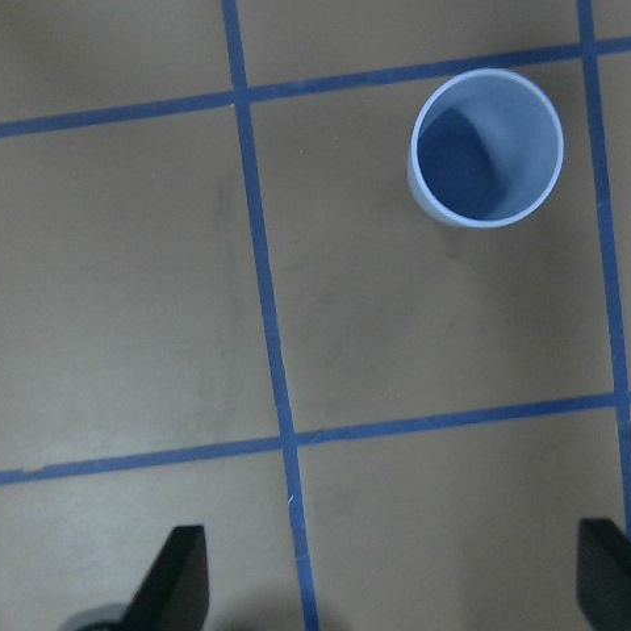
| lateral move to align with the cup @ <485, 157> | right by 3.2 inches |
| Cam-frame TCP up/down to face the cup @ <485, 157> | up |
| gripper advance to level with the cup @ <485, 157> | 10.4 inches |
